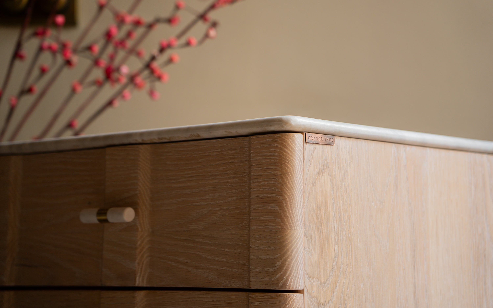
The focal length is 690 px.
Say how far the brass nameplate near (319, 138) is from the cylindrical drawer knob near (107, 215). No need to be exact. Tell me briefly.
Estimated: 11 inches.
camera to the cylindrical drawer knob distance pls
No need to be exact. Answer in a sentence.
It's roughly 34 inches from the lens.
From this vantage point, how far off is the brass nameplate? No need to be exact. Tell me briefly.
About 32 inches from the camera.
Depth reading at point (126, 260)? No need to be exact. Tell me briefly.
Roughly 35 inches.
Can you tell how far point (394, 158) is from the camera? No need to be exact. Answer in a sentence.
I'd say 34 inches.
